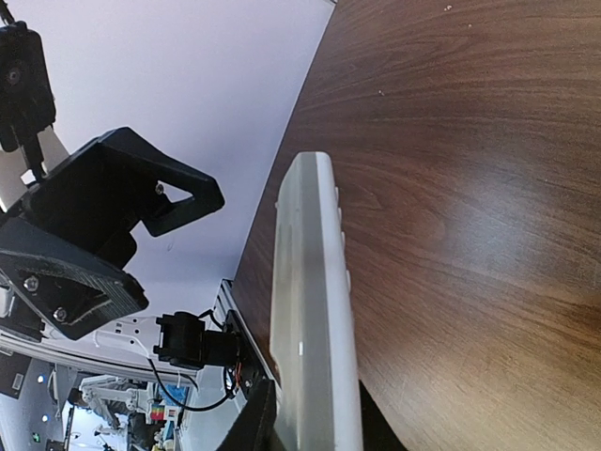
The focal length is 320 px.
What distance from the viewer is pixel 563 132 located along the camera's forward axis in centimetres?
16.7

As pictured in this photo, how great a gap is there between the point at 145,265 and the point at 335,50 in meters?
0.58

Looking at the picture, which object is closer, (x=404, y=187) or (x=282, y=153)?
(x=404, y=187)

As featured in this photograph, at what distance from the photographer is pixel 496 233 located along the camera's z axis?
0.20 metres

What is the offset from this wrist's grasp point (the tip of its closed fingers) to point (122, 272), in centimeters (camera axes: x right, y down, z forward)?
(-6.2, -3.8, 0.0)

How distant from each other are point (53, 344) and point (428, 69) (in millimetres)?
903

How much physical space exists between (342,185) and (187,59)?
428 millimetres

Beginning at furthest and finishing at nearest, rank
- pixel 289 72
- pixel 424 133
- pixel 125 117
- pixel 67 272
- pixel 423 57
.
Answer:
pixel 289 72 → pixel 125 117 → pixel 423 57 → pixel 424 133 → pixel 67 272

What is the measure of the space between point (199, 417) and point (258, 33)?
0.90 metres

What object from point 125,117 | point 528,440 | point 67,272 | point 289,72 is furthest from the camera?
point 289,72

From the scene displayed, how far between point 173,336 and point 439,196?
1.366ft

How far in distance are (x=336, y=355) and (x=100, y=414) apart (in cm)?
388.4

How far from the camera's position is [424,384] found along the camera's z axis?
0.717 ft

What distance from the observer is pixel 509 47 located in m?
0.21

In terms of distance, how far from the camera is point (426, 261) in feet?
0.84

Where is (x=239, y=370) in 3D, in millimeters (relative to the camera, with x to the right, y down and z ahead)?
(-108, 244, 485)

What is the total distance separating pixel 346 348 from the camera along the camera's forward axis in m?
0.07

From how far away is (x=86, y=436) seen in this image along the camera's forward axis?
259.7 cm

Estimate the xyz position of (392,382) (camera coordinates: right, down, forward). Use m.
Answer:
(0.076, 0.138, 0.247)

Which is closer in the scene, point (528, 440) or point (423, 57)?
point (528, 440)

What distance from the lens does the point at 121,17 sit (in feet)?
1.54

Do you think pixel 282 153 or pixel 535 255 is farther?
pixel 282 153

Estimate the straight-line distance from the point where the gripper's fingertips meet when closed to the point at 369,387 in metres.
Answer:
0.21

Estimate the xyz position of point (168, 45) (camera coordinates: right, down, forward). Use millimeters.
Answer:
(-273, -355, 528)

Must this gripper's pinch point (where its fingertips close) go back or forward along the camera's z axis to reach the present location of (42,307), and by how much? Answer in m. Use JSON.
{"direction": "forward", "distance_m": 0.017}

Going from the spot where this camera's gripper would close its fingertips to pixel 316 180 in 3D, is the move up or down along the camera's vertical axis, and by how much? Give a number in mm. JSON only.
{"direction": "up", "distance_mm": 69}

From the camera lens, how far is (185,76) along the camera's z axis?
0.56 metres
